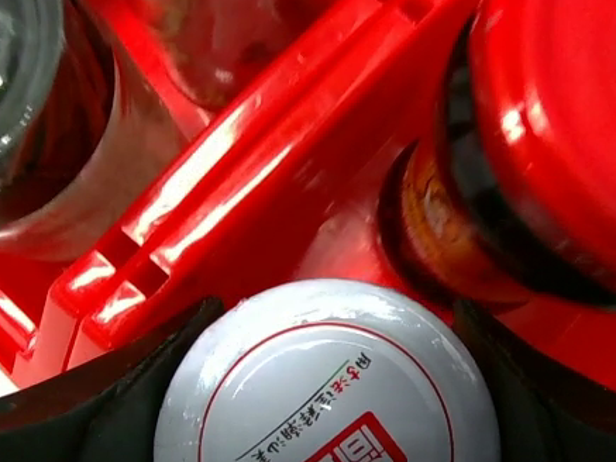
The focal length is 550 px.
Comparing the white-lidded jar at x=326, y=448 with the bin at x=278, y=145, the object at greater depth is the bin.
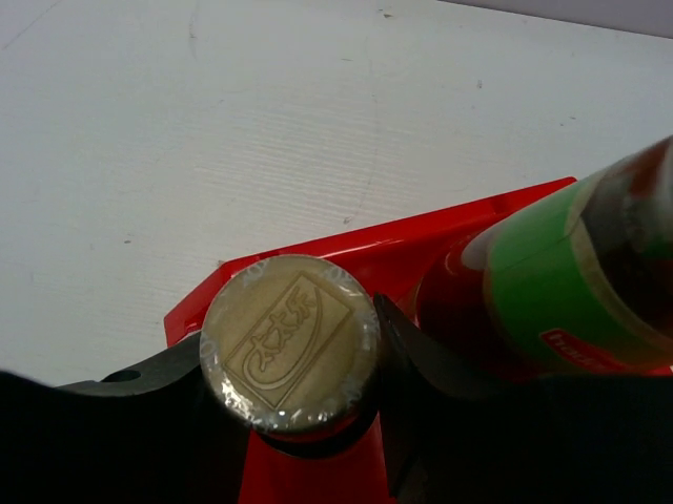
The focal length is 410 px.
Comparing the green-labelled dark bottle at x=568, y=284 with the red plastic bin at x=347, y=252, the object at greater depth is the red plastic bin.
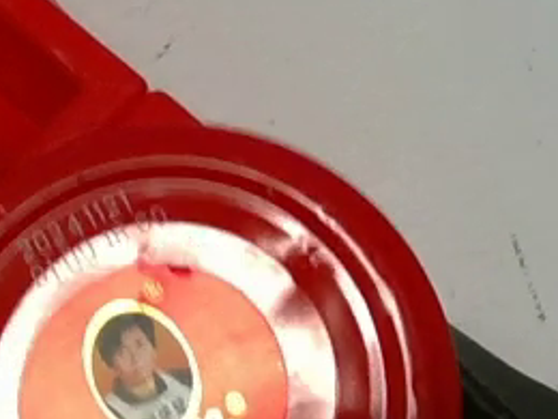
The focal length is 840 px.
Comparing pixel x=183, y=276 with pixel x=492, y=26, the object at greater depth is pixel x=492, y=26.
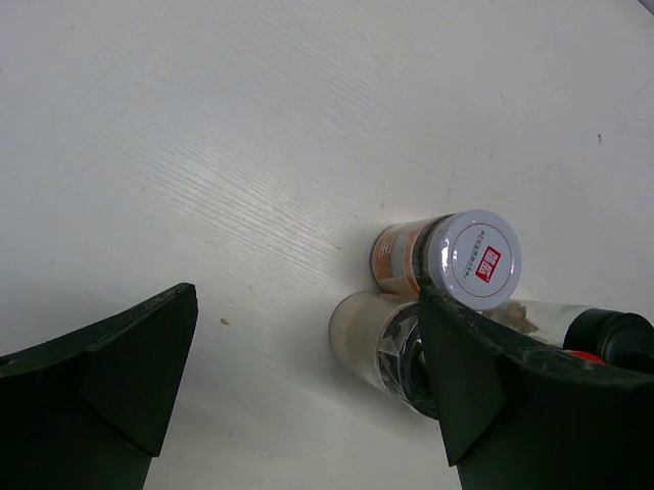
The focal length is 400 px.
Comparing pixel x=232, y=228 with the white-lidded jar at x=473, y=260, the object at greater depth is pixel x=232, y=228.
